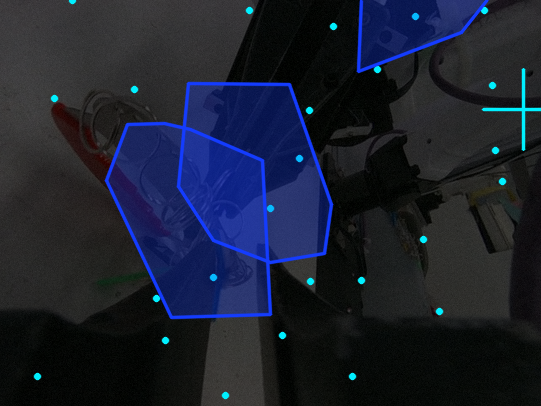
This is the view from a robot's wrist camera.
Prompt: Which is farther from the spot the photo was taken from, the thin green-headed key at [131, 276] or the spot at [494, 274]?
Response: spot at [494, 274]

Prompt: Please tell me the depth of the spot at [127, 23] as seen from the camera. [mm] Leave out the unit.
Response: 303

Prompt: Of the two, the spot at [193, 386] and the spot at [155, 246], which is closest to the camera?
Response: spot at [193, 386]

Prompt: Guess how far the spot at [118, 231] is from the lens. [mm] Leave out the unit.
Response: 222

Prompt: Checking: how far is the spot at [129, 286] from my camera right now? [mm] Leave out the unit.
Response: 215

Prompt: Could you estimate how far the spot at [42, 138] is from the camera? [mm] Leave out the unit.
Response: 199

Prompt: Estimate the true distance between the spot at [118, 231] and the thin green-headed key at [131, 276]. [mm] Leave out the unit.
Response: 29

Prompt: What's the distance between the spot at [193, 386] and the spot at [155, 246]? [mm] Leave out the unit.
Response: 146

